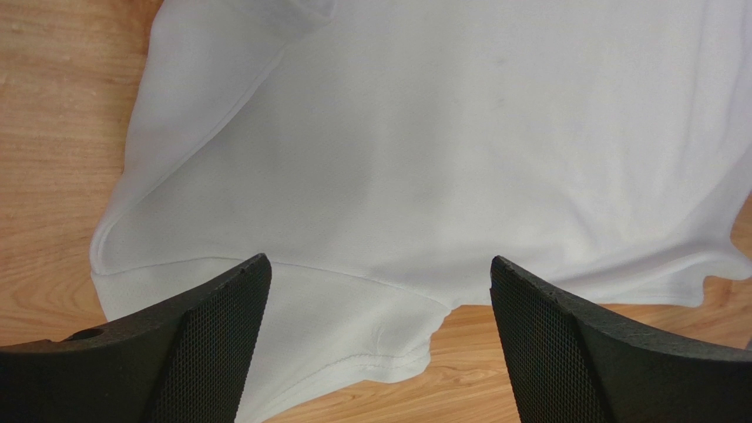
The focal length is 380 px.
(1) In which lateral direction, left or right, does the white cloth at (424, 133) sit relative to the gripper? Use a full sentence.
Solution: Relative to the end effector, the white cloth at (424, 133) falls on the right.
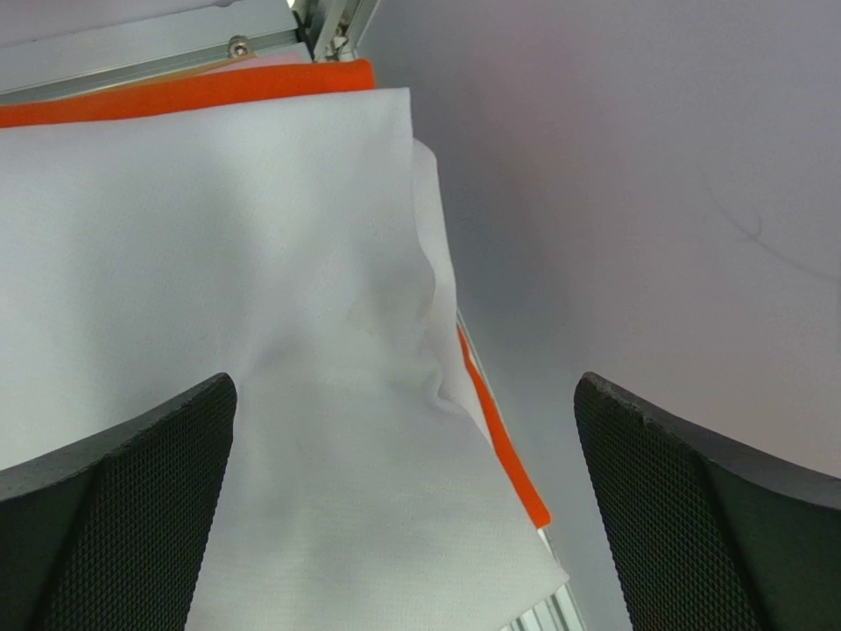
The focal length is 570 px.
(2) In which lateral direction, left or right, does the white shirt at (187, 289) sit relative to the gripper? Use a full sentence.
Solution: Relative to the end effector, the white shirt at (187, 289) falls on the left.
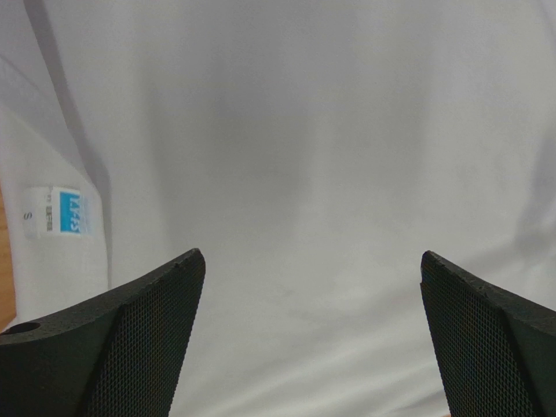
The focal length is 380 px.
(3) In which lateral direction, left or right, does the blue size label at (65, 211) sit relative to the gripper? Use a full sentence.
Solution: Relative to the end effector, the blue size label at (65, 211) falls on the left.
